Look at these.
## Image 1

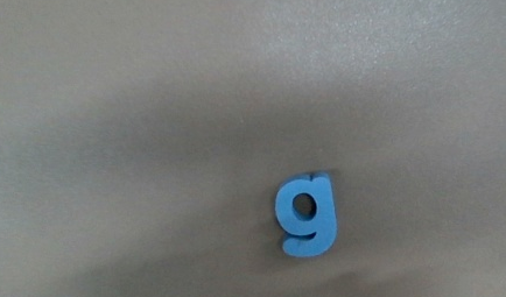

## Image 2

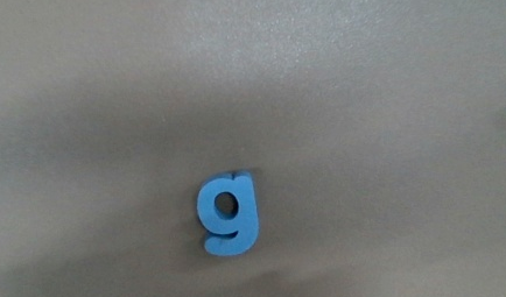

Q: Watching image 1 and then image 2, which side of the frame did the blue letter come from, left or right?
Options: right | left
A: right
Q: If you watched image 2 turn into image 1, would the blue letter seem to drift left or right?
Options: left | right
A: right
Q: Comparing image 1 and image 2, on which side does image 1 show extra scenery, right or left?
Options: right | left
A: left
